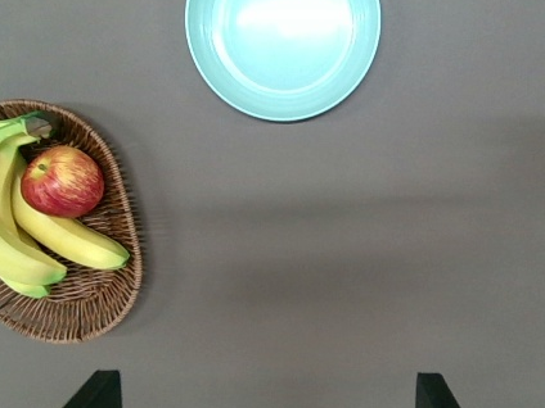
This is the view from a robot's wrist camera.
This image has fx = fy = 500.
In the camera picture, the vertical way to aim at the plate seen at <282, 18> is up.
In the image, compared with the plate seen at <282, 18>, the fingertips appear lower.
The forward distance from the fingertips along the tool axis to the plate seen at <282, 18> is 37.2 centimeters.
